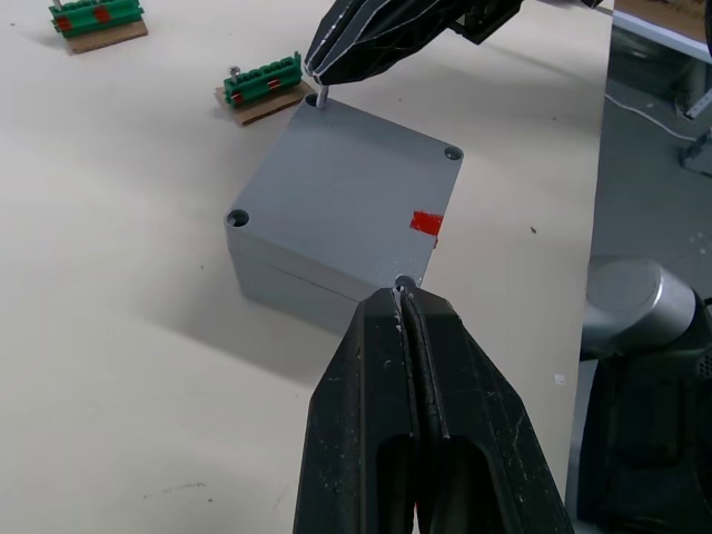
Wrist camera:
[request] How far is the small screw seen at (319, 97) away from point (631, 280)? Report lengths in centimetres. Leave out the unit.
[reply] 31
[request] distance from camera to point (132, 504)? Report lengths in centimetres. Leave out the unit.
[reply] 15
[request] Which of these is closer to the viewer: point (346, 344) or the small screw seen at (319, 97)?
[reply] point (346, 344)
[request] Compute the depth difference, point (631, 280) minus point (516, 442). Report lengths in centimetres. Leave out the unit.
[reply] 30
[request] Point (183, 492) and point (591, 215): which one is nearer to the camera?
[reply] point (183, 492)
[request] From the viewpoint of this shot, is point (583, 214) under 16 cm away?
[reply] No.
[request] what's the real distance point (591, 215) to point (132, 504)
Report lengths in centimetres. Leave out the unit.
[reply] 26
